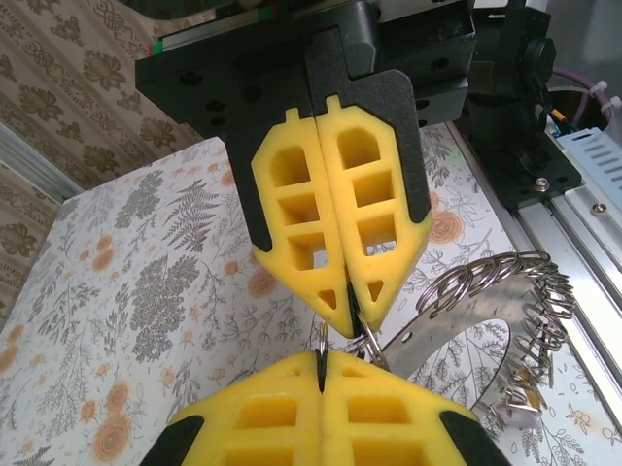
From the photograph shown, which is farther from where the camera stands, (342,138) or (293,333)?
(293,333)

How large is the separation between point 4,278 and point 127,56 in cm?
43.0

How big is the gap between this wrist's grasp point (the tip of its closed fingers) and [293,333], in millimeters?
291

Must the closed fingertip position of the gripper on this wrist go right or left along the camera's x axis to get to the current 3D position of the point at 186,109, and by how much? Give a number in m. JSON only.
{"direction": "left", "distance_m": 0.043}

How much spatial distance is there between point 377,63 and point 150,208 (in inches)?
23.29

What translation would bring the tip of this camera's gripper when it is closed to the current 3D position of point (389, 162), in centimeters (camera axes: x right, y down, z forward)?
(1.8, -5.3, 0.5)

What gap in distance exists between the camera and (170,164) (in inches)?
26.66

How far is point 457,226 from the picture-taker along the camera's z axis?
378 mm

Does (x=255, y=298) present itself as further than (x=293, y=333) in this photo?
Yes

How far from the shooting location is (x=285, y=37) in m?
0.10

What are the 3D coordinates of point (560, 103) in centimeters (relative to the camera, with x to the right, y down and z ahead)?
(27.8, -14.7, 42.4)

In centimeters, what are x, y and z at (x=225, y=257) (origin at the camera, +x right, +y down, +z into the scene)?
(-11.1, 3.1, 47.8)

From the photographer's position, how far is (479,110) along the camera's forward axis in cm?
37.3

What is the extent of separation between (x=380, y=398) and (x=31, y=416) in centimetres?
54.3

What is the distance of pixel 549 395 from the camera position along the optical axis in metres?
0.27

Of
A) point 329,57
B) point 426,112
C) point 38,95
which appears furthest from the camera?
point 38,95

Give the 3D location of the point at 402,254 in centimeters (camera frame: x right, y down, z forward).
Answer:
(2.4, 0.6, 10.1)

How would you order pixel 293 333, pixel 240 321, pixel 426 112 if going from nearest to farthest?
pixel 426 112 → pixel 293 333 → pixel 240 321

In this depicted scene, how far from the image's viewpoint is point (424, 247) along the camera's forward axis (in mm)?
104

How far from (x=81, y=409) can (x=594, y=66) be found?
70.6 centimetres

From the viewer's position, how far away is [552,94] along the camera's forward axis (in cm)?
43.4

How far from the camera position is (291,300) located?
0.40 metres

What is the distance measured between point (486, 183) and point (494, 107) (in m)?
0.08

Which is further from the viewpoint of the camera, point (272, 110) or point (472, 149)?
point (472, 149)

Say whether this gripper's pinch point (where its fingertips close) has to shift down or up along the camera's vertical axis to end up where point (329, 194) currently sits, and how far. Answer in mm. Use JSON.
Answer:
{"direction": "up", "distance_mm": 45}

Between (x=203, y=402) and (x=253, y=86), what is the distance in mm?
82

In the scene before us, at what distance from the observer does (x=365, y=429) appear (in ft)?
0.20
